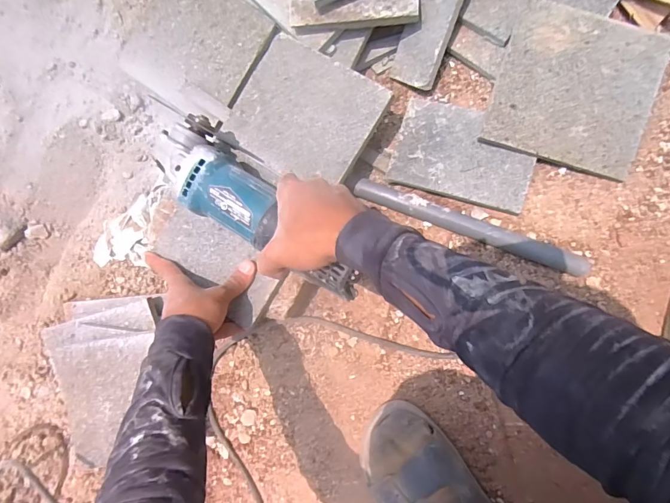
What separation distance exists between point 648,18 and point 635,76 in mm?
62

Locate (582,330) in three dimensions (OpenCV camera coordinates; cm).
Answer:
(13.0, 4.1, 21.1)

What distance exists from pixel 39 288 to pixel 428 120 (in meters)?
0.559

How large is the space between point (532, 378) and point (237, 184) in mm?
279

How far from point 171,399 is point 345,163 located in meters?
0.273

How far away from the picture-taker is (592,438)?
0.203 meters

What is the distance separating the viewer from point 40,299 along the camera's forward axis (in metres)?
0.554

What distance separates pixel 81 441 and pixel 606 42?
2.408ft

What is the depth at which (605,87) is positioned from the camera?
0.416 metres

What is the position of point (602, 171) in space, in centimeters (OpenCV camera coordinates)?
(28.1, -8.4, 42.3)

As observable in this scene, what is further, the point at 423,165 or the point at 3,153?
the point at 3,153

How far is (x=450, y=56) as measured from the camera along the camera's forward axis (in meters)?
0.469

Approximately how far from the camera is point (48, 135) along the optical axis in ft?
1.705

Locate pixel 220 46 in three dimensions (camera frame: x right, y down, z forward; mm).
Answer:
(-135, -241, 474)

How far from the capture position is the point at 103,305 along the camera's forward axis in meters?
0.524

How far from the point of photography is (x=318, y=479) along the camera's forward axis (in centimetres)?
50.2

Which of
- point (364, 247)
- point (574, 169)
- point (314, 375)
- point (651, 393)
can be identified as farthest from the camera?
point (314, 375)

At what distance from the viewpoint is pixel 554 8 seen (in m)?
0.411

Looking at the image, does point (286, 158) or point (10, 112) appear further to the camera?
point (10, 112)

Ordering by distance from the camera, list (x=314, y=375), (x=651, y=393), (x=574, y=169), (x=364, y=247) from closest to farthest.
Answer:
(x=651, y=393)
(x=364, y=247)
(x=574, y=169)
(x=314, y=375)

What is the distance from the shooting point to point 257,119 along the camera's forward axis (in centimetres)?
44.9

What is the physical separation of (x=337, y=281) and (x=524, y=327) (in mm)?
163

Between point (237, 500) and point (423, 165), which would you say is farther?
point (237, 500)
